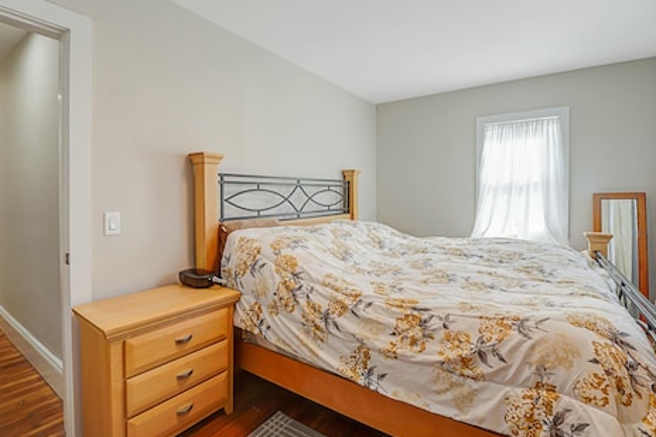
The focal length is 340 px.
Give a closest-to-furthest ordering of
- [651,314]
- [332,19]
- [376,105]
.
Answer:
[651,314], [332,19], [376,105]

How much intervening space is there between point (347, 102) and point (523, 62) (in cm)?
177

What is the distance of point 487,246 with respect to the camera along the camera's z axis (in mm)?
2695

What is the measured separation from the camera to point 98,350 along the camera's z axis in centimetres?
153

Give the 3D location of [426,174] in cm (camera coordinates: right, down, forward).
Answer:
(119, -56, 413)

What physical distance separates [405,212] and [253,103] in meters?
2.44

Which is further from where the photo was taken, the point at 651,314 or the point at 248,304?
the point at 248,304

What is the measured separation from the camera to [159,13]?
1914mm

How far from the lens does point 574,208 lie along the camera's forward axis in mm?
3433

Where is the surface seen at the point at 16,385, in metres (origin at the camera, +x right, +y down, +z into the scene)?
(-2.01, 1.06, 2.23)

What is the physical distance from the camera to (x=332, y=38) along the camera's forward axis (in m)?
2.53

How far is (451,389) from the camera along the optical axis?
1.36 meters

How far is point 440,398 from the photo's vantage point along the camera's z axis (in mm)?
1390

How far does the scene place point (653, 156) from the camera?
122 inches

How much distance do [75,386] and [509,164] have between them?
398 cm

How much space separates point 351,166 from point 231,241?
7.14 ft

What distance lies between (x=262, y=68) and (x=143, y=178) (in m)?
1.35

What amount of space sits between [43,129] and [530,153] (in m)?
4.29

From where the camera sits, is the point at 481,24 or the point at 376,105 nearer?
the point at 481,24

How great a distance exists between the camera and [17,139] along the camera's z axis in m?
2.62

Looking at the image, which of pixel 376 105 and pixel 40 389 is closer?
pixel 40 389

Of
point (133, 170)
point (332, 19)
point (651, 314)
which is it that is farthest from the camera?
point (332, 19)

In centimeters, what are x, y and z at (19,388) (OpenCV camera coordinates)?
(-197, 106, 220)
